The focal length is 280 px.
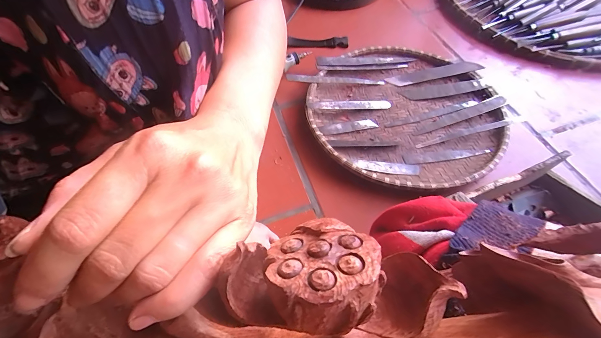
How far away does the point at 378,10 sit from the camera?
0.744 m

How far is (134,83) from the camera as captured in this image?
16.6 centimetres

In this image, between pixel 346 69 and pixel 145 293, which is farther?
pixel 346 69

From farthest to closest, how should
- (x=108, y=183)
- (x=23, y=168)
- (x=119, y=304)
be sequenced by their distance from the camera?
(x=23, y=168) > (x=119, y=304) > (x=108, y=183)

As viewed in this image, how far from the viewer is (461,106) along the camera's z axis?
524 millimetres

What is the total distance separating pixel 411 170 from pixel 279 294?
0.406m

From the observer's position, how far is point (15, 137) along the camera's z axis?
8.08 inches

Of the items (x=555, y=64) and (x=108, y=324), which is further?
(x=555, y=64)

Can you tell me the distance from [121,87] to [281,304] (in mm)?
154

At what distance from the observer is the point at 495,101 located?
0.507 metres

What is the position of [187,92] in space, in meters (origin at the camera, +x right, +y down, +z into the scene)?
(-0.072, -0.048, 0.177)

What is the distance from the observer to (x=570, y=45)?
0.564 m

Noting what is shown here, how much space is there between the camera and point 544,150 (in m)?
0.471

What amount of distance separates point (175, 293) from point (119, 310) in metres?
0.101

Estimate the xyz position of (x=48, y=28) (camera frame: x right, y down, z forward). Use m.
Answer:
(-0.117, -0.065, 0.127)

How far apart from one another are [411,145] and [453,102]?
0.129 meters

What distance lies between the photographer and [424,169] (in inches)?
18.07

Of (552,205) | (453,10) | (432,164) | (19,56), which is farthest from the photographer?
(453,10)

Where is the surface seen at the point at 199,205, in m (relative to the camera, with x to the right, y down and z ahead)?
(-0.043, 0.016, 0.120)

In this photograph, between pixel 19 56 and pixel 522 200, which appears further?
pixel 522 200

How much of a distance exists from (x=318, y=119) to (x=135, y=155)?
0.421m

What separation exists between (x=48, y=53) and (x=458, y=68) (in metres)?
0.615

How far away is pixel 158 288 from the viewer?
0.108 meters
